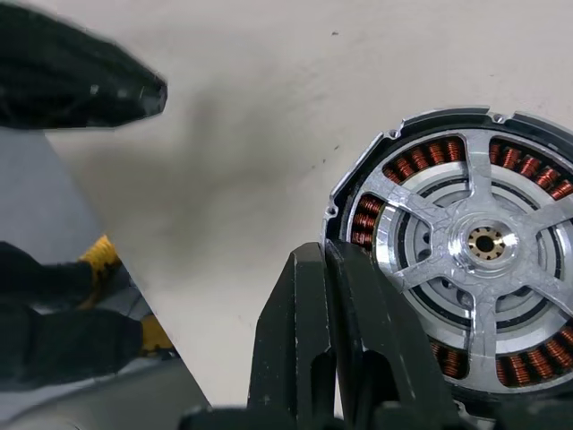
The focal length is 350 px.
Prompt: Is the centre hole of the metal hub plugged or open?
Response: Open, nothing in it

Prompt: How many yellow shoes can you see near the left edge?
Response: There are two yellow shoes.

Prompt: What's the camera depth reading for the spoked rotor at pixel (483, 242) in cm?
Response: Roughly 9.2cm.

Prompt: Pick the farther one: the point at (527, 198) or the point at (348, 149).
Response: That's the point at (348, 149).

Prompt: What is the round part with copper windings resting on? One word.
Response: Table

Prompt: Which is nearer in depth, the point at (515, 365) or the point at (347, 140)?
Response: The point at (515, 365).

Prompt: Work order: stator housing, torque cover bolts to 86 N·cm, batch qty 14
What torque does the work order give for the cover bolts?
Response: 86 N·cm

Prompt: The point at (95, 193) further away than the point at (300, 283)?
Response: yes

